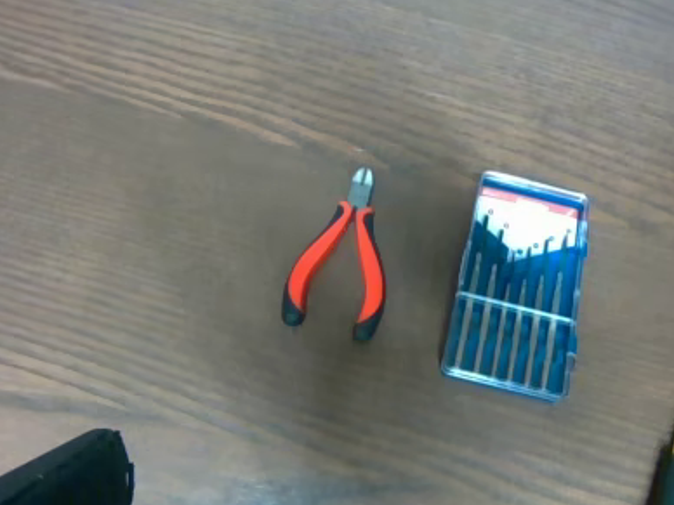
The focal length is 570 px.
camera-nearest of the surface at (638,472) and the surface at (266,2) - the surface at (638,472)
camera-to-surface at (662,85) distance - 15.5 inches
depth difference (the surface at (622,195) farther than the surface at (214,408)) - 2.0 inches
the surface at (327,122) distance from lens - 15.0 inches
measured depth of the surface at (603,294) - 12.9 inches
